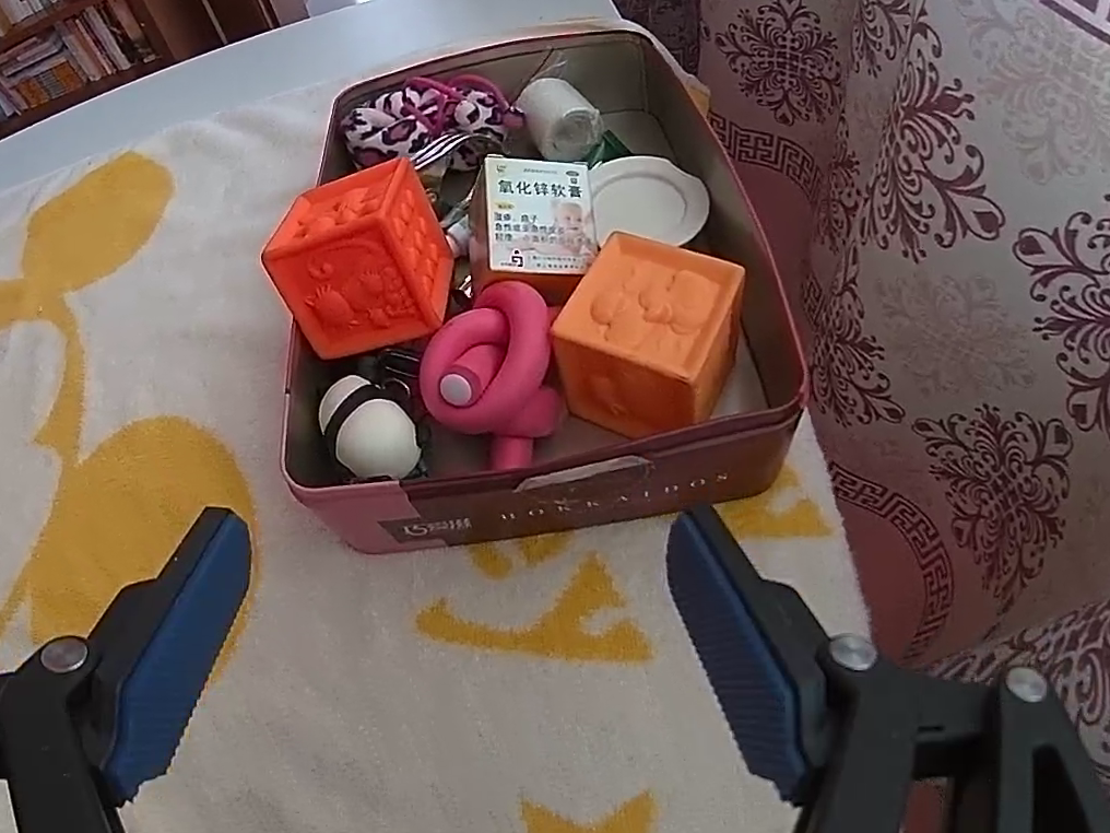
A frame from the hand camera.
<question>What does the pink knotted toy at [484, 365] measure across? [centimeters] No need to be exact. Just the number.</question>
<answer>6</answer>
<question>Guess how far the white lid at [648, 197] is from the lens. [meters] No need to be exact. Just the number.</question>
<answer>0.29</answer>
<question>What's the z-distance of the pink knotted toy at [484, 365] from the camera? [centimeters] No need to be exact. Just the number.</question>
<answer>24</answer>
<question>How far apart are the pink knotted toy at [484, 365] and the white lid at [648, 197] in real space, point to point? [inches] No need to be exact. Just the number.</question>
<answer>5</answer>
